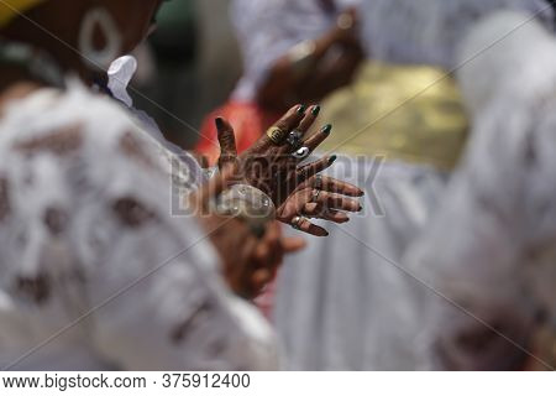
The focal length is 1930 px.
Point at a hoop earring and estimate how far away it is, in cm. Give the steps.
Position in the image: (106, 32)
Endpoints: (98, 8), (100, 67)
Apparent size = √((100 − 98)² + (67 − 8)²) = 59 px
Physical size ≈ 6.5 cm
Distance from the camera = focal length × physical size ÷ apparent size = 1930 × 6.5 ÷ 59 = 212.6 cm
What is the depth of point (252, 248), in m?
2.392
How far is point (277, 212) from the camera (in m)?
1.915
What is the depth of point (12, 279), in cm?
218.6
